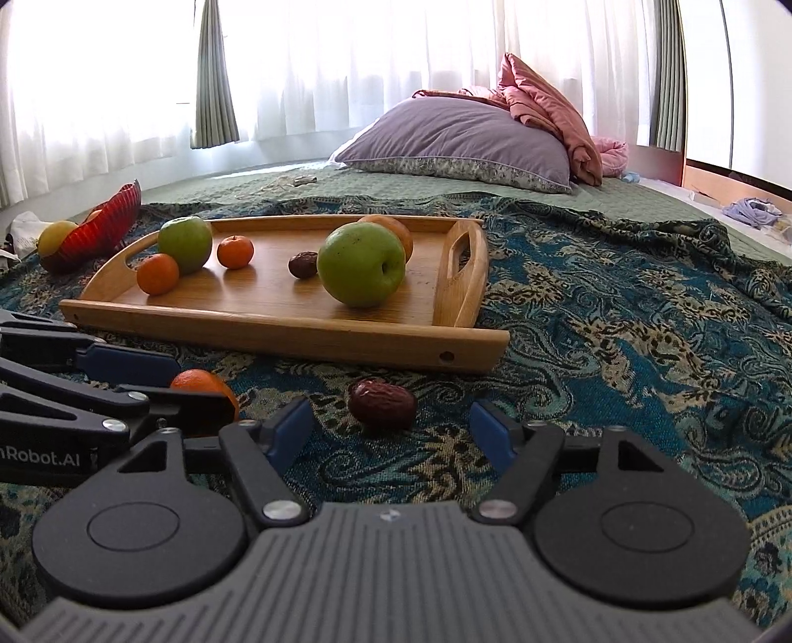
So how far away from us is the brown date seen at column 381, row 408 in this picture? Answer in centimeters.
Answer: I'd say 15.5 cm.
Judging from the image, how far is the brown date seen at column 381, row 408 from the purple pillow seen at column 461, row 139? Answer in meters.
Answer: Just about 0.872 m.
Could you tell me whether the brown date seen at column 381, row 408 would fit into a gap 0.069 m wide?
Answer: yes
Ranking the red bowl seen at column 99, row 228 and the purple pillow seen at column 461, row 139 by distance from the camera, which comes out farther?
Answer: The purple pillow is deeper.
